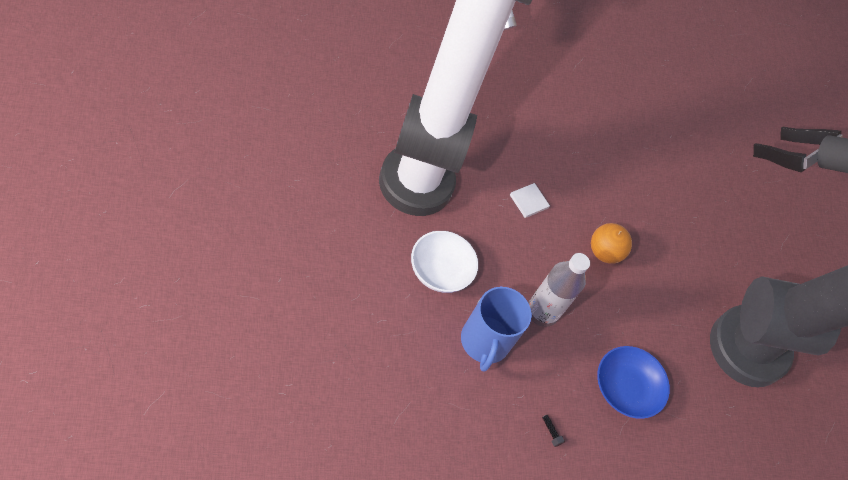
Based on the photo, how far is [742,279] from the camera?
1.790 metres

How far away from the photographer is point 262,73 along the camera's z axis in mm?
1782

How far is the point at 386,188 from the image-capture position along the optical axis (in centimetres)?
168.4

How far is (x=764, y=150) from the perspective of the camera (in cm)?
173.8

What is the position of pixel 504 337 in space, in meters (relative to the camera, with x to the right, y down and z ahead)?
(0.124, 0.150, 1.504)

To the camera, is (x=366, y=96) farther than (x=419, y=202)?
Yes

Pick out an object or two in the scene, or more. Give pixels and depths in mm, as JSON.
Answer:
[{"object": "bottle", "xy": [559, 290], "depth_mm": 1544}, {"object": "mug", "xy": [502, 319], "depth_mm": 1623}]

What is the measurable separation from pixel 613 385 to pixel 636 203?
1.239 feet

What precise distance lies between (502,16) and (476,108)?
499 millimetres

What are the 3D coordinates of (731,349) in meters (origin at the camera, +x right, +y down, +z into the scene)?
(0.527, 0.188, 1.670)

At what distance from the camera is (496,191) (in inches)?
69.56

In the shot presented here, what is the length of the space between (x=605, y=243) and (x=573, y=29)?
1.762ft

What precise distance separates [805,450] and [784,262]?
0.364m

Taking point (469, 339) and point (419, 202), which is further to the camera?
point (419, 202)

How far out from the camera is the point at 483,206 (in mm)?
1745

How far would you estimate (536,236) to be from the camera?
5.703 ft

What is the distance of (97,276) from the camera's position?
1.526m
